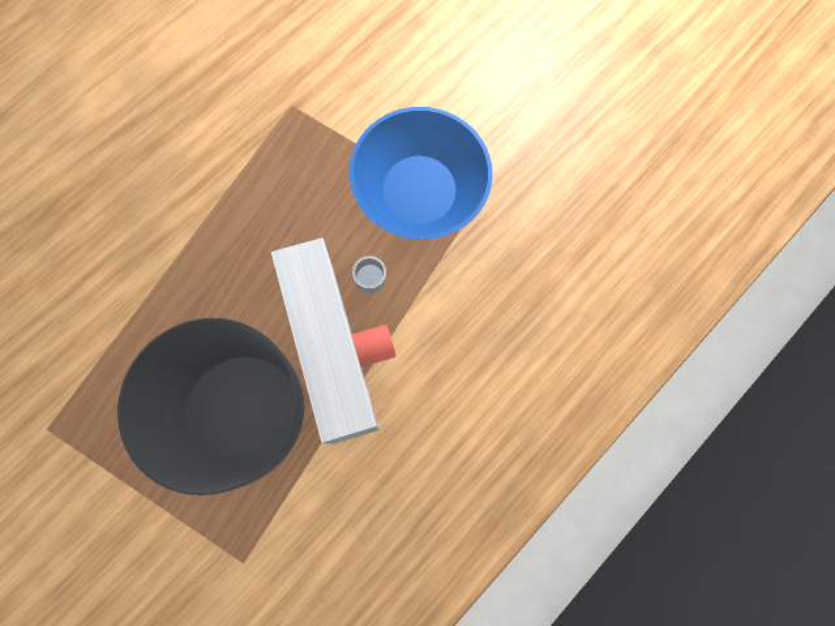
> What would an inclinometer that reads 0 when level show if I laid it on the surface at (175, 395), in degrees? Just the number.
78
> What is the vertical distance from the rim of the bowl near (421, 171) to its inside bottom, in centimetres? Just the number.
4
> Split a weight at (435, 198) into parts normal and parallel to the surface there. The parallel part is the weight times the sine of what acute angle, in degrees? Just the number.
0
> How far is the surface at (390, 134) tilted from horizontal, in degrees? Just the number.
57
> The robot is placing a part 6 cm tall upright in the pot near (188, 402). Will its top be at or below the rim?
yes
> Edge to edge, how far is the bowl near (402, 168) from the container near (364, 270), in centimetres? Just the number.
3
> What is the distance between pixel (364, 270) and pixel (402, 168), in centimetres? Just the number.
11
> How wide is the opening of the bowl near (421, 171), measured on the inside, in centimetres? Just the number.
12
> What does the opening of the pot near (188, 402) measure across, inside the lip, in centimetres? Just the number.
12
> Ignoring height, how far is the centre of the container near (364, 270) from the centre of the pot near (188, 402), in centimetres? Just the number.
17
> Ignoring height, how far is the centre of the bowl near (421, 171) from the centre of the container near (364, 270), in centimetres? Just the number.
10
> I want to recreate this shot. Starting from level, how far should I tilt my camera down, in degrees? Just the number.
77
